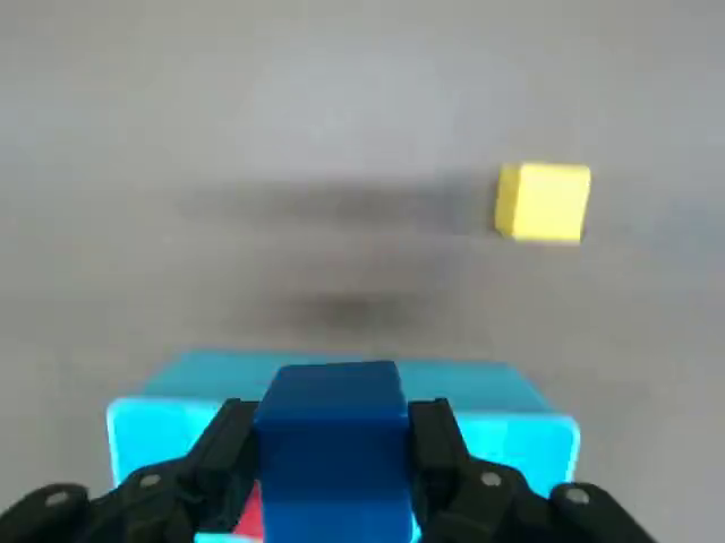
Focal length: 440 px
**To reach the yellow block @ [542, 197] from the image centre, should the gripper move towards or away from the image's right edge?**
Towards.

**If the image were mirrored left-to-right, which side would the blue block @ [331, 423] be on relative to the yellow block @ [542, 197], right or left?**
Right.

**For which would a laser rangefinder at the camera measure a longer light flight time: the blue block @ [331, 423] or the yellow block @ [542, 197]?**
The yellow block.

